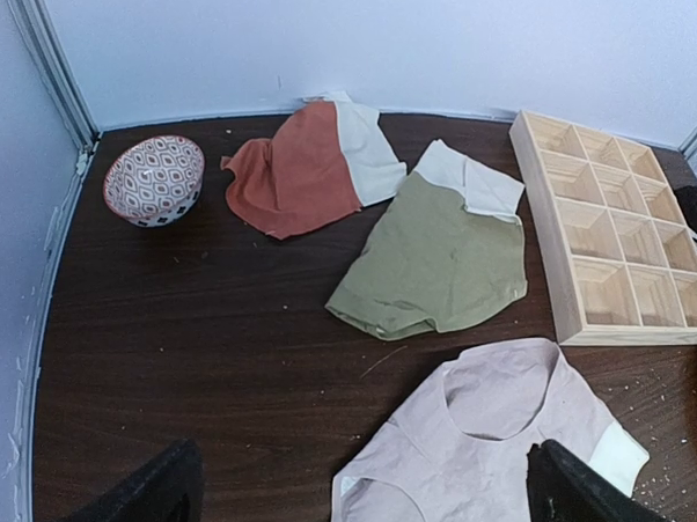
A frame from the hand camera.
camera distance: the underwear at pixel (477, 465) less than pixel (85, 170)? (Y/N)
Y

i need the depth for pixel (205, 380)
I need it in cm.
Approximately 33.2 cm.

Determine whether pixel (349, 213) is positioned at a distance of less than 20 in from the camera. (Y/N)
Y

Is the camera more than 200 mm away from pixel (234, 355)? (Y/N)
Y

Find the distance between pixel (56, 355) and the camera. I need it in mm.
It's about 322 mm away.

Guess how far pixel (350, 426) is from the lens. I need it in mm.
Depth: 324 mm.

